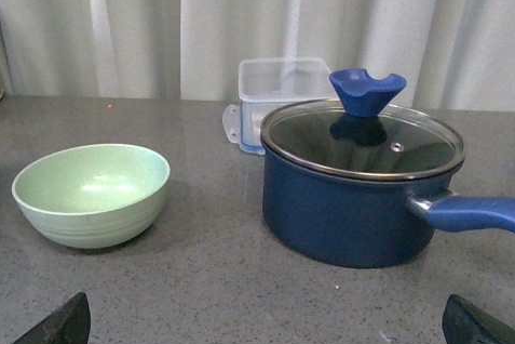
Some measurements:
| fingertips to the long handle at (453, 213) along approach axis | 166 mm |
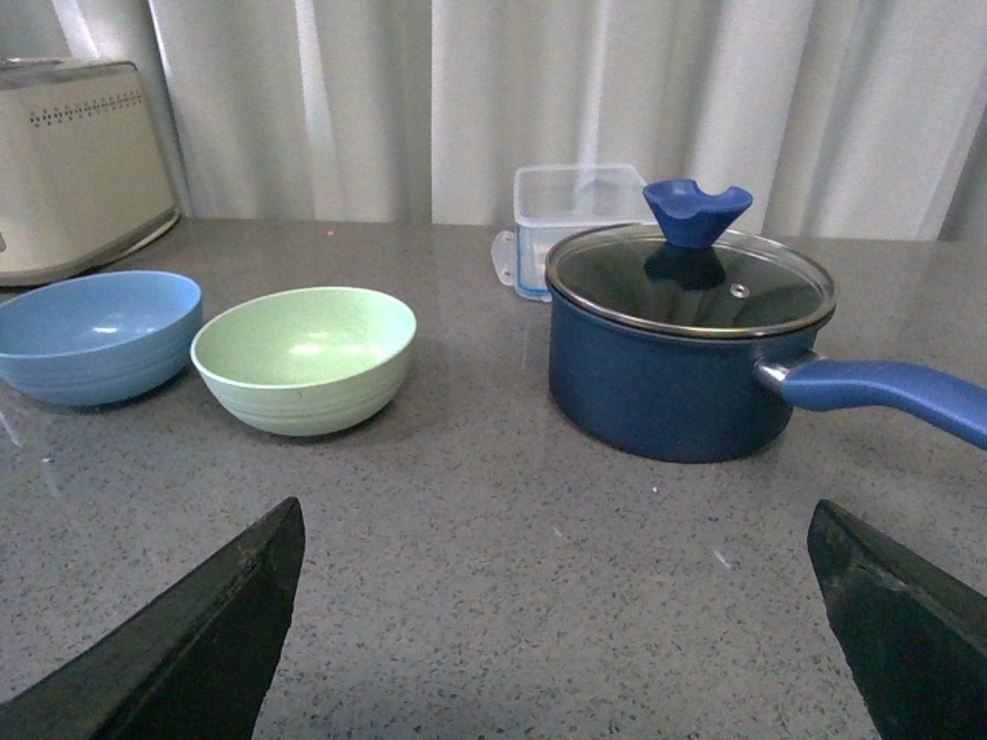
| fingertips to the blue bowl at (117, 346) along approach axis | 245 mm |
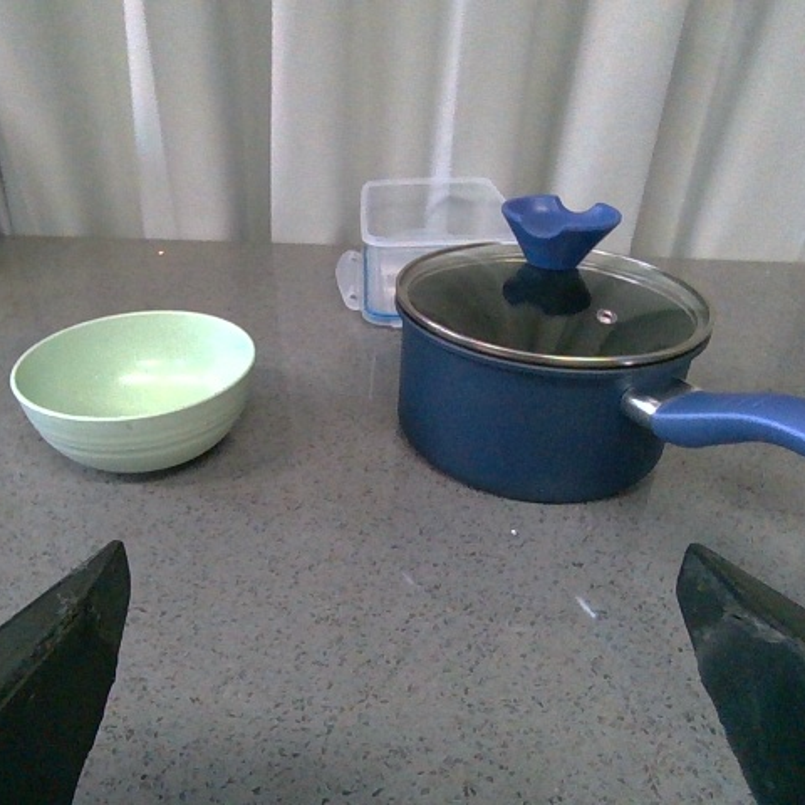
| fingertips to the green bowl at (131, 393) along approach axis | 303 mm |
